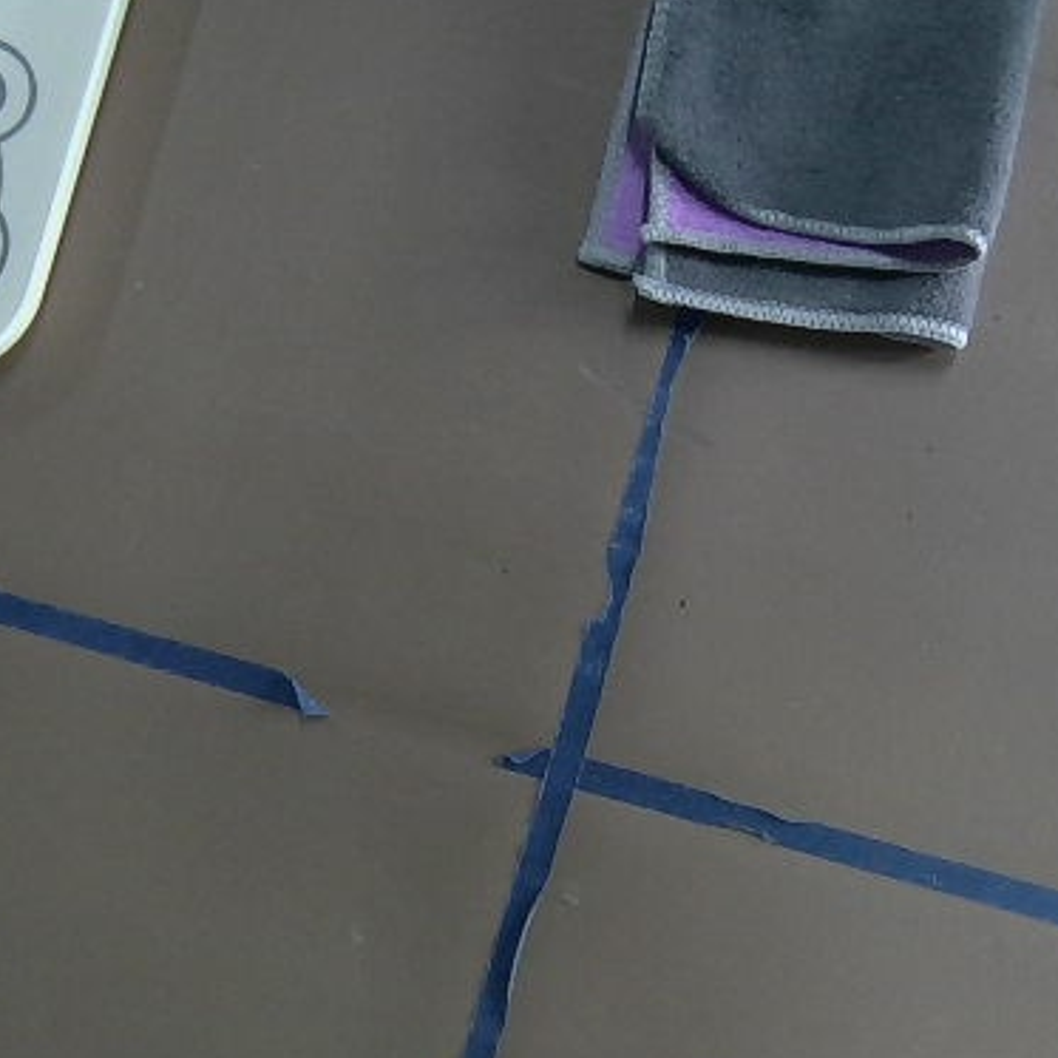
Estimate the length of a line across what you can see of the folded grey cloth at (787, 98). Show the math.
Real size ≈ 11.8 cm
Edges: (631, 60), (1014, 155)
Size in the image = √((1014 - 631)² + (155 - 60)²) = 395 px
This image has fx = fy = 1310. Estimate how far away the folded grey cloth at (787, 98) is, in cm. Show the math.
Distance from the camera = focal length · real size / size in the image = 1310 · 11.8 / 395 = 39.1 cm
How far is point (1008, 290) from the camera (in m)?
0.402
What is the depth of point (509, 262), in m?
0.406
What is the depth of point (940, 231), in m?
0.374
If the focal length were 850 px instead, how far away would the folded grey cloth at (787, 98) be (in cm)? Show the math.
Distance from the camera = focal length · real size / size in the image = 850 · 11.8 / 395 = 25.4 cm
